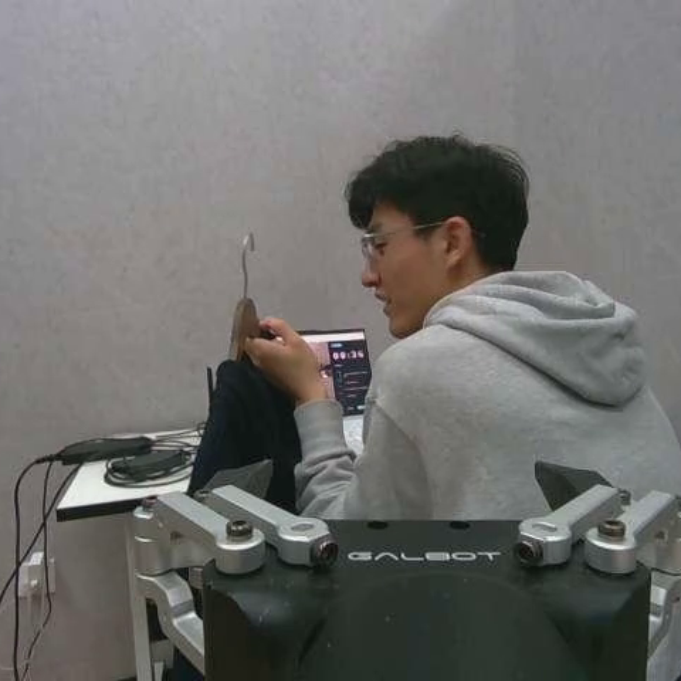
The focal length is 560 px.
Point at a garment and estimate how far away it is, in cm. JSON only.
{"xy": [521, 369], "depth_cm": 55.8}
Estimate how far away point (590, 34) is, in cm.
145.2
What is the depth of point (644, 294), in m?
1.330
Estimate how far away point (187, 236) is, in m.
1.497
